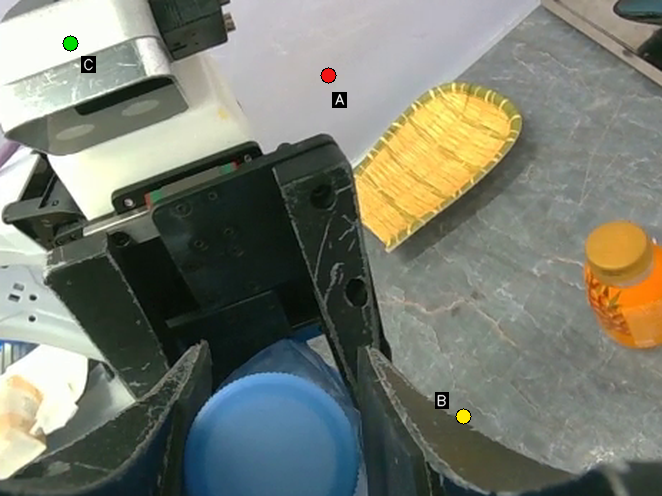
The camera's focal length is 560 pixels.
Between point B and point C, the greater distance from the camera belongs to point B.
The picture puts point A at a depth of 75.9cm.
